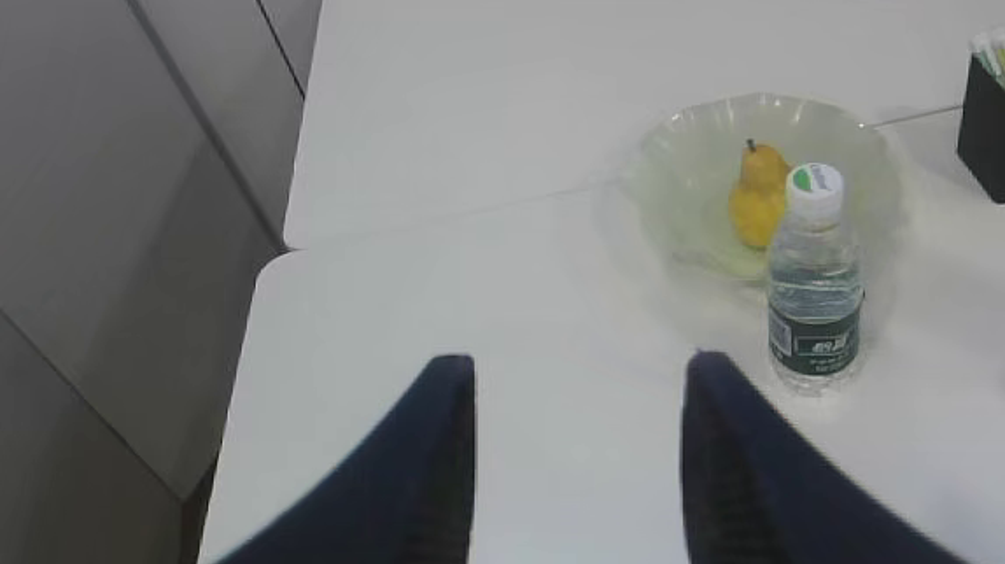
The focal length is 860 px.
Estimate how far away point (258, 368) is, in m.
0.705
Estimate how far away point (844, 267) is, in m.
0.519
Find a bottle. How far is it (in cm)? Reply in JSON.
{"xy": [815, 291], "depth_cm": 52.6}
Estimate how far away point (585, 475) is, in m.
0.579
